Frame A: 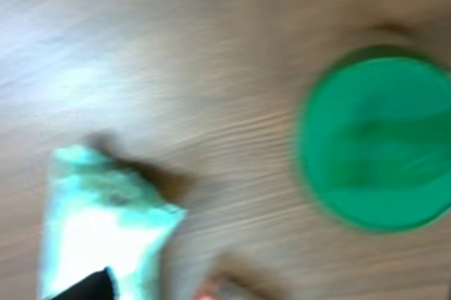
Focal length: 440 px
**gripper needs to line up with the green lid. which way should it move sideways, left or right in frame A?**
Right

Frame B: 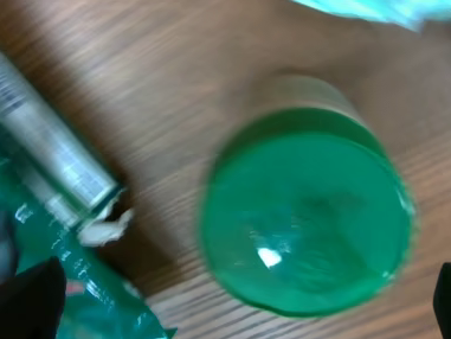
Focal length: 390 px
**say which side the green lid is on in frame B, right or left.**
Right

